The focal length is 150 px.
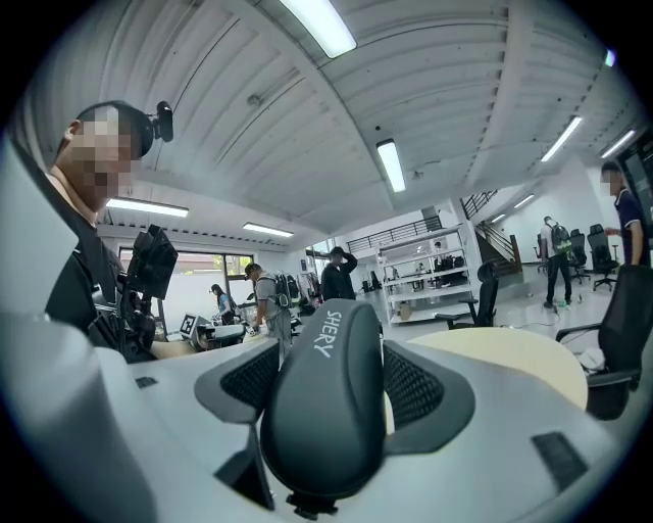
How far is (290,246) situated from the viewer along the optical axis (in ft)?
17.454

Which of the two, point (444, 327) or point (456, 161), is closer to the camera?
point (456, 161)

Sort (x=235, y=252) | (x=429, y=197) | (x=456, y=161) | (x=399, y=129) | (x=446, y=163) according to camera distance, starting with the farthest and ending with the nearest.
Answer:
(x=235, y=252) > (x=429, y=197) > (x=456, y=161) > (x=446, y=163) > (x=399, y=129)

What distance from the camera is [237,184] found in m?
1.949

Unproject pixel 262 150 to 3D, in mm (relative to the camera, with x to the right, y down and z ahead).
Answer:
(-778, -1360, 1516)

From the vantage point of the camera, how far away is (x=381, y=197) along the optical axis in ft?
10.275

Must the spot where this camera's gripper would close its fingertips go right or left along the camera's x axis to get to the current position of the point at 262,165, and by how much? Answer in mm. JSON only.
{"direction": "left", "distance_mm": 857}

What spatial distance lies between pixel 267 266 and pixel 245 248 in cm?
91.6

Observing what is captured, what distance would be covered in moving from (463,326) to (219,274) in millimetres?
5030

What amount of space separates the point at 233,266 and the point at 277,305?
9.985 feet

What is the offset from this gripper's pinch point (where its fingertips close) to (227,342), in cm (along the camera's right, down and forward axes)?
(-26.8, 15.9, 24.5)

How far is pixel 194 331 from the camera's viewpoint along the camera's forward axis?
0.316 metres

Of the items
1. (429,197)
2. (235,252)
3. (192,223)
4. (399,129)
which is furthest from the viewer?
(235,252)

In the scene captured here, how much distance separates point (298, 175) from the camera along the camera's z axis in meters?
2.098

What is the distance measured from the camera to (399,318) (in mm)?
3233

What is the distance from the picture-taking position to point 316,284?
596.3 centimetres

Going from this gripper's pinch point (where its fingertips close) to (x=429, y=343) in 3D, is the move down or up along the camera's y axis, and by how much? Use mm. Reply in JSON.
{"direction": "down", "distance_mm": 483}

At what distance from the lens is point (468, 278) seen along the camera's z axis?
272.8cm

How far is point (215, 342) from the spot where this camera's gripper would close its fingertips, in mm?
407

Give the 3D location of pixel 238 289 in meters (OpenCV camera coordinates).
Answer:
(-2.568, 0.707, 4.031)

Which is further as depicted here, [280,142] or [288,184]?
[288,184]

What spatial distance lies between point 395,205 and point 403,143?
2.047 meters

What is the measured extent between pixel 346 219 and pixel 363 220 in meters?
0.471

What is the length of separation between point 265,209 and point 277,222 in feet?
2.554

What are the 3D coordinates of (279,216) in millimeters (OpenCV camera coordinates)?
(-976, -970, 2920)

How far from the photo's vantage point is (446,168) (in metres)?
2.185

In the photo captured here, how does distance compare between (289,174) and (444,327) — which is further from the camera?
(444,327)
